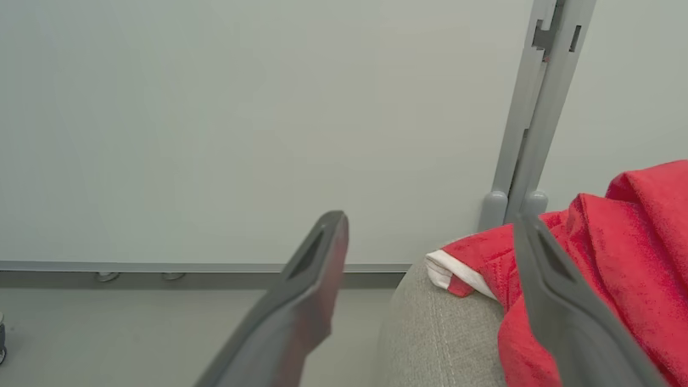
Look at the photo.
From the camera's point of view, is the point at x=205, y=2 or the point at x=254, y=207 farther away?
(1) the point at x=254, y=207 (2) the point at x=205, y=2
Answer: 1
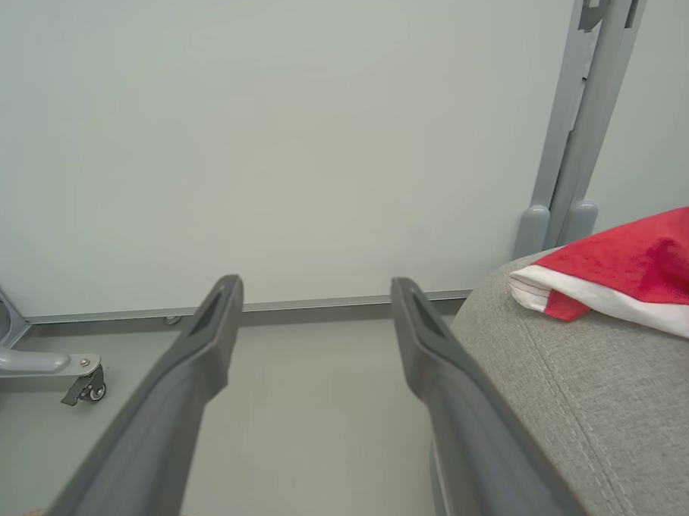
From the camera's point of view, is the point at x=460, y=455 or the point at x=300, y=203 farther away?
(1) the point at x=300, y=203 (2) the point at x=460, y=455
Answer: 1
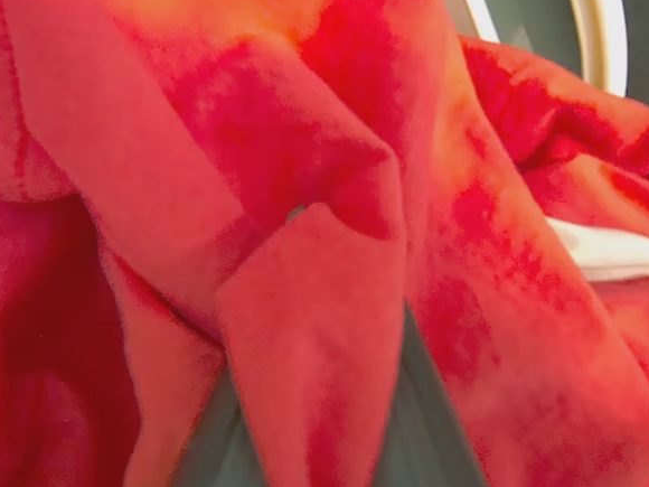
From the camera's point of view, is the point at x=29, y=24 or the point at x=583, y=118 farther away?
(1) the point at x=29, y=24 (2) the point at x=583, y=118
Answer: 2
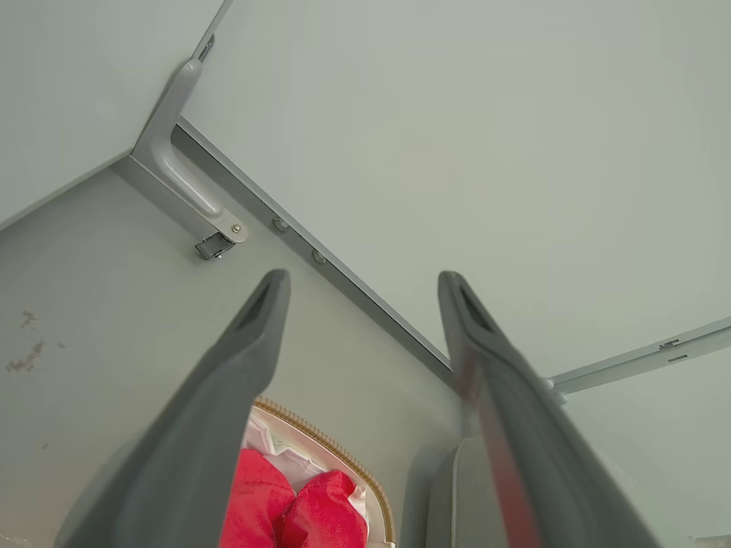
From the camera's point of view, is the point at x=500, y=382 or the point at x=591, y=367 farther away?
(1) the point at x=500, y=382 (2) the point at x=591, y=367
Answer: 2
